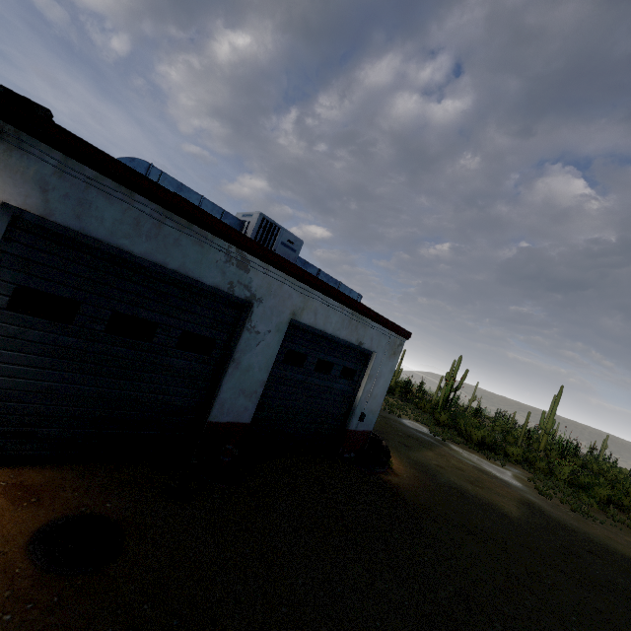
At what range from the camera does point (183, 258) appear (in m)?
5.00

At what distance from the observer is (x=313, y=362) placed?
782 centimetres

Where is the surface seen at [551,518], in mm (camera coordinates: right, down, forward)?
(9507, 8158, 12703)

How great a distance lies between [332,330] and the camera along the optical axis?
7801mm

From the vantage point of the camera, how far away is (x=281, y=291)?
21.2 feet

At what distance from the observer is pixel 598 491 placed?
67.8 feet

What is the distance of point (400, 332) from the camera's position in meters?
9.88

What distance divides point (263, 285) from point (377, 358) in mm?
4746

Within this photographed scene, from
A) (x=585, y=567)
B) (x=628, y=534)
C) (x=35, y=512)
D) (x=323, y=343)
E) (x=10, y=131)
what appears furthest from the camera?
(x=628, y=534)

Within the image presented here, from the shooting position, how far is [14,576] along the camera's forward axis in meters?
2.95

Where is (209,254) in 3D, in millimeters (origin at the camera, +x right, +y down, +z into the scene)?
(-1770, -1013, 5270)

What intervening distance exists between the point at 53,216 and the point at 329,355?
6047 millimetres

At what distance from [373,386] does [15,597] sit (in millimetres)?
8160

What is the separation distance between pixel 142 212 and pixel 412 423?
25.1 metres

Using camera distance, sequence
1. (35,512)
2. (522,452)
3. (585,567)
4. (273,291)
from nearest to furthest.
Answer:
(35,512), (273,291), (585,567), (522,452)

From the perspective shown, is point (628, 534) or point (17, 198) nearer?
point (17, 198)

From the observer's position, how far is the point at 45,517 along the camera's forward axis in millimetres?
3689

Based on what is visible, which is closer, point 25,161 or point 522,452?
point 25,161

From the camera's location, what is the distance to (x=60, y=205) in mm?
3869

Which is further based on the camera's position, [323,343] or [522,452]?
[522,452]

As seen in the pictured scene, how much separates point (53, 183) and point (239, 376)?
13.2ft

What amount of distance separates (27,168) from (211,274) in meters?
2.53

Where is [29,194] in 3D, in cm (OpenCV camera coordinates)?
(-332, -140, 366)
